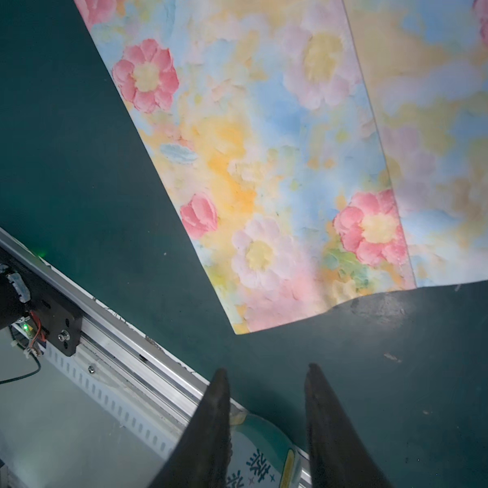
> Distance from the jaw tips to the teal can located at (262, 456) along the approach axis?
Close to 2.2 in.
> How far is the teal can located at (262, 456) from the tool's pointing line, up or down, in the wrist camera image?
Approximately 6.6 in down.
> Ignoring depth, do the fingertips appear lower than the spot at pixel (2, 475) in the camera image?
No.
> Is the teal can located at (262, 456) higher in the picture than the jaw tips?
No.
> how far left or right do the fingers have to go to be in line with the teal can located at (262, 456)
Just about 0.1 in right.
